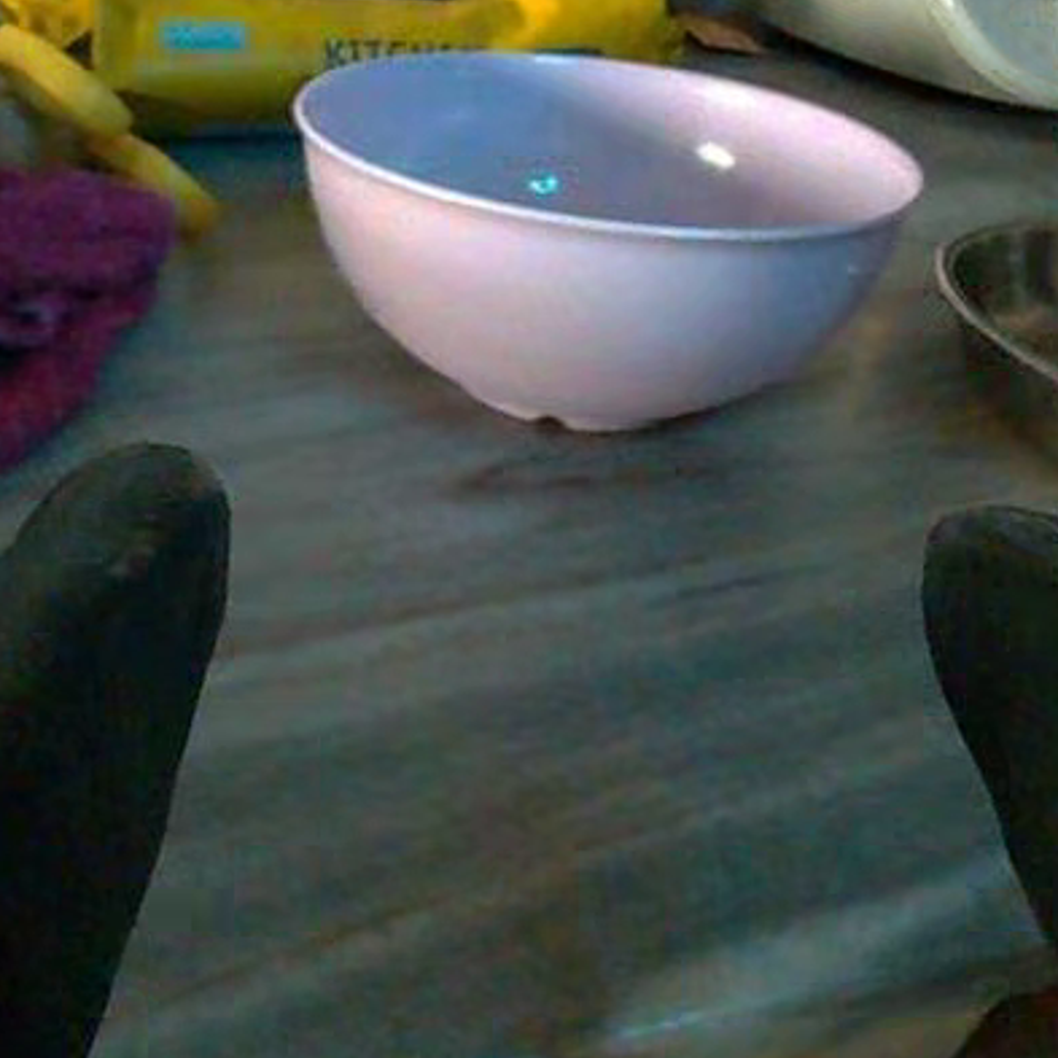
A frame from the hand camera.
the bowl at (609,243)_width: 4.5 in
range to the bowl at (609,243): 7.4 in
